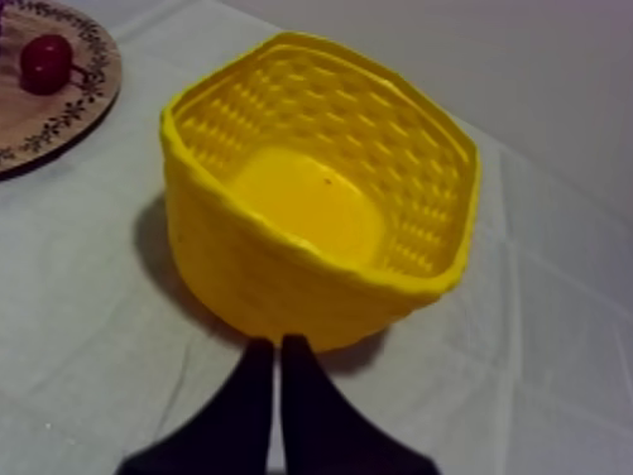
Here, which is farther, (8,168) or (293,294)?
(8,168)

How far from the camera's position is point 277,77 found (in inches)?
14.54

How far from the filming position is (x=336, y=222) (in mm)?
396

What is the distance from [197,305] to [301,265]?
108 mm

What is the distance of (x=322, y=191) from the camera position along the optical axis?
0.414m

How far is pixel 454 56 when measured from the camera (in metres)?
0.591

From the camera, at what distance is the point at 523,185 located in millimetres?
587

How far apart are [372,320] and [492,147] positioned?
45.7 cm

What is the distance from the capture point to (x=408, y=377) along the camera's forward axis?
32.6cm

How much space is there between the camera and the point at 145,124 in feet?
1.264

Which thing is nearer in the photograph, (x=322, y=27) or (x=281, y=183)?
(x=281, y=183)

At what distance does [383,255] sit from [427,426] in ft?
0.448

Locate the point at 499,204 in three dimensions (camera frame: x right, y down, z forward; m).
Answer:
(0.208, -0.038, 0.530)

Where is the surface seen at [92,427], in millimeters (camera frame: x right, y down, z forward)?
(-115, 99, 222)

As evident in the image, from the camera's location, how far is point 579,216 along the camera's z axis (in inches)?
24.00

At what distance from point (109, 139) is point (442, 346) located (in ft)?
0.997

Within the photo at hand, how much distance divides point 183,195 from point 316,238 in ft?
0.527

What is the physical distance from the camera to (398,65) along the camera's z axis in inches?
24.08

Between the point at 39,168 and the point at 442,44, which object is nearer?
the point at 39,168

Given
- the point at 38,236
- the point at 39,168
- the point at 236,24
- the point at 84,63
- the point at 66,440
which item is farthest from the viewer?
the point at 236,24

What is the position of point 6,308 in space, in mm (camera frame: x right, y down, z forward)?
(-177, 41, 240)

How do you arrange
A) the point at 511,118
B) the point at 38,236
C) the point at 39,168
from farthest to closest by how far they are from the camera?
1. the point at 511,118
2. the point at 39,168
3. the point at 38,236

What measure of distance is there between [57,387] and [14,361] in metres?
0.029
